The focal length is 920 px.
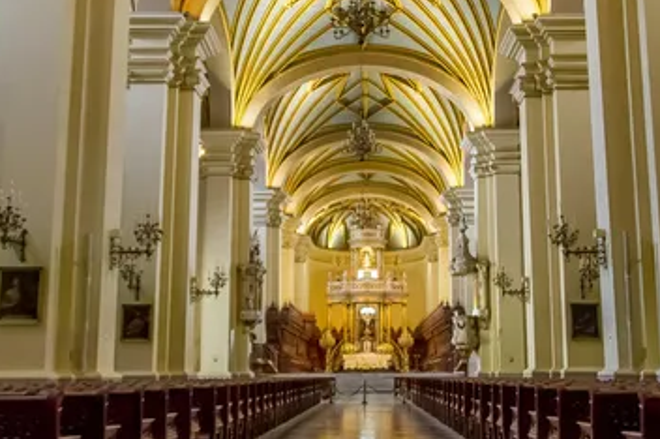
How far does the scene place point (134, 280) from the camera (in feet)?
41.1

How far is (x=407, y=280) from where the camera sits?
44.0 meters

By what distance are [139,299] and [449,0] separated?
11363 millimetres

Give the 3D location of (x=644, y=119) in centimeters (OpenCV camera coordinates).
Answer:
(313, -100, 896)

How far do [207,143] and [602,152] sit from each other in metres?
12.2

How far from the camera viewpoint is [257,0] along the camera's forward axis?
20.3m

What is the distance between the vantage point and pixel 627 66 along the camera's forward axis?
924cm

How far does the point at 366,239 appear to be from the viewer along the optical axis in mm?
43182

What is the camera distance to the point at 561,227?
11.6m

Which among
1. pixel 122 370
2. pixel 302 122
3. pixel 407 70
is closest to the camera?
pixel 122 370

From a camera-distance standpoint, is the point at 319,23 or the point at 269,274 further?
the point at 269,274

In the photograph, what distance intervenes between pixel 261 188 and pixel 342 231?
1742 centimetres

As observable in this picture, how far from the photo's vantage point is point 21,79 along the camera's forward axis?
9.14 metres

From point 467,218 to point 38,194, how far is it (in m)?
19.6

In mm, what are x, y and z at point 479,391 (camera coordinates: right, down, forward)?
(1869, 2144, 11497)

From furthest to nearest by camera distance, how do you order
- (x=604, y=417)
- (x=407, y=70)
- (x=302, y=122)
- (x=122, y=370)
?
(x=302, y=122) → (x=407, y=70) → (x=122, y=370) → (x=604, y=417)

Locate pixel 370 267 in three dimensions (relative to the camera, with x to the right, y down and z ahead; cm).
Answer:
(191, 224, 4321)

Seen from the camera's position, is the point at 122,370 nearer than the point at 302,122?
Yes

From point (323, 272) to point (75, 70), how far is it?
35636 millimetres

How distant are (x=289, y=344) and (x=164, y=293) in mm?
21656

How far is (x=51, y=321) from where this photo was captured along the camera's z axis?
8977 millimetres

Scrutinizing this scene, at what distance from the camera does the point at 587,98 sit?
1311 centimetres
